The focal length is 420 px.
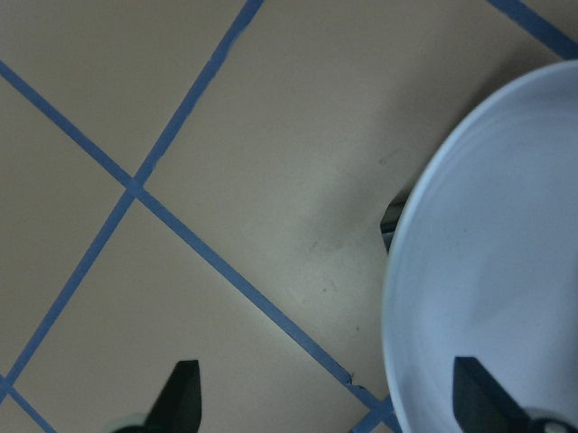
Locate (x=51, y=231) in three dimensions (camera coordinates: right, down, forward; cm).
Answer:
(-20.1, 1.3, 34.6)

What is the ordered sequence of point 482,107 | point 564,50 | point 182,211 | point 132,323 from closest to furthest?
point 482,107, point 564,50, point 182,211, point 132,323

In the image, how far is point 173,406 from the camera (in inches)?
4.42

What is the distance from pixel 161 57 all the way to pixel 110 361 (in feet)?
0.819

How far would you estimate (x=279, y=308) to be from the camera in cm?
30.5

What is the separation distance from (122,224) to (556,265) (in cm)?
29.5

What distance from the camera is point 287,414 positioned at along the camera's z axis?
1.046 ft

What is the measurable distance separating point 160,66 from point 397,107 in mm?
166

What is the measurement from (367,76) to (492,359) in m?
0.186

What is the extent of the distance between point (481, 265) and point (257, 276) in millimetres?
149

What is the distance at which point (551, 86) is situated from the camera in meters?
0.185

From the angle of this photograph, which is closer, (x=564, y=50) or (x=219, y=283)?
(x=564, y=50)

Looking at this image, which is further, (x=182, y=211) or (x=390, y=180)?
(x=182, y=211)

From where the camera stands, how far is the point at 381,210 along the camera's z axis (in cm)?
27.4

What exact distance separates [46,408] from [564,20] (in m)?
0.499

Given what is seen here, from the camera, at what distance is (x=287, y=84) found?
275mm

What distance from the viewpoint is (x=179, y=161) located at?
1.004ft

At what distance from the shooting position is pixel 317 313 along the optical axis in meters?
0.298

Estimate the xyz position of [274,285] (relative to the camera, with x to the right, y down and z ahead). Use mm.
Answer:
(-16, 50, 304)

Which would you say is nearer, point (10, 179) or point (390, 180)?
point (390, 180)

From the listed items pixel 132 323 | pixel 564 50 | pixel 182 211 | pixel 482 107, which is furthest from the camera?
pixel 132 323

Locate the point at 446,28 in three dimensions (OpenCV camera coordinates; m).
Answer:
(0.087, -0.108, 0.244)

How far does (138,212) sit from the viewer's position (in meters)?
0.321
